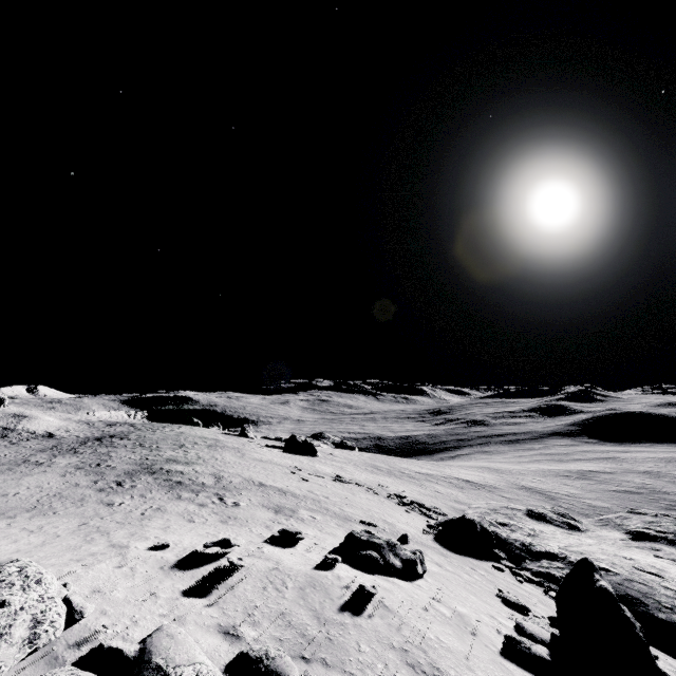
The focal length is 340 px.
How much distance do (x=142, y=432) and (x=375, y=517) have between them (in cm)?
4450

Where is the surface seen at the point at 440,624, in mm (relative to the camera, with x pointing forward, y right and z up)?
(8781, 2676, -7450)

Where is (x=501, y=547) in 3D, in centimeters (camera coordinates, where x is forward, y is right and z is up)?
(2214, 1069, -1373)

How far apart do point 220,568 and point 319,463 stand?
37.5 m

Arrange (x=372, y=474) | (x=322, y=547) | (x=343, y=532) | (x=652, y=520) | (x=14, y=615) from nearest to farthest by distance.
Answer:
(x=14, y=615) → (x=322, y=547) → (x=343, y=532) → (x=652, y=520) → (x=372, y=474)

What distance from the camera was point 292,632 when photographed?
23.5 ft

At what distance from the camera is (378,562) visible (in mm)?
11289

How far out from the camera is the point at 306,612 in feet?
25.9

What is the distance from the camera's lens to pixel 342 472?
41500 mm

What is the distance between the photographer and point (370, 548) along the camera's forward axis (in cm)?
1201

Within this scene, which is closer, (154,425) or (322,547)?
(322,547)

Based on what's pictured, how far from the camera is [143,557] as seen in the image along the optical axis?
30.9 ft

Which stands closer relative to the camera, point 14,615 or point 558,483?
point 14,615

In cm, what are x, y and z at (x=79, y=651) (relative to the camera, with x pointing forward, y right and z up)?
(532, -407, -493)

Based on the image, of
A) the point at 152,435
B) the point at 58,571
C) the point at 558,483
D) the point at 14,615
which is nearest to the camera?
the point at 14,615

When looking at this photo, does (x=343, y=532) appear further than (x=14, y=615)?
Yes

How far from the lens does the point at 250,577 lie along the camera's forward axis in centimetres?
908

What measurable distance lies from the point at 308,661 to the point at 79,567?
5.96m

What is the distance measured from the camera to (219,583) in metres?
8.61

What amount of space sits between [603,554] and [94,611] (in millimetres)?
28217

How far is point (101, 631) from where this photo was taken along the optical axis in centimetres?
579

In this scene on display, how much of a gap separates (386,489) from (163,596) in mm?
32698

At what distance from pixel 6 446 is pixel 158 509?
1478 inches
